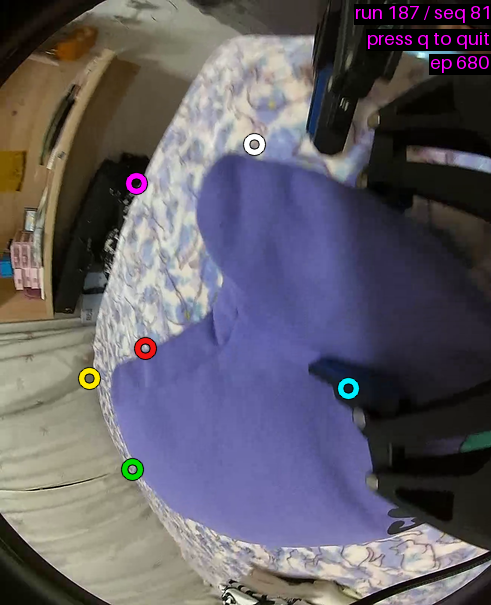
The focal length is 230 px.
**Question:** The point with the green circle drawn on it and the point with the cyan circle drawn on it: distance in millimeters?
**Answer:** 1118 millimetres.

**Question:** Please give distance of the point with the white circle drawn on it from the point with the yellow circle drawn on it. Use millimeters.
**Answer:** 1383 millimetres.

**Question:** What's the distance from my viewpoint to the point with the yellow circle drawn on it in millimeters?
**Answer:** 1023 millimetres.

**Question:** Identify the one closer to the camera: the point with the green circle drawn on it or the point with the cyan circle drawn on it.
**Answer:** The point with the cyan circle drawn on it.

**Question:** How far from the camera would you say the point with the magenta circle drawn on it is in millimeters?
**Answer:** 768 millimetres.

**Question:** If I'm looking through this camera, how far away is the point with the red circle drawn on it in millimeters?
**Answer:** 440 millimetres.

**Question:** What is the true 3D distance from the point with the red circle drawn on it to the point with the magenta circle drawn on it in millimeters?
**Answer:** 718 millimetres.

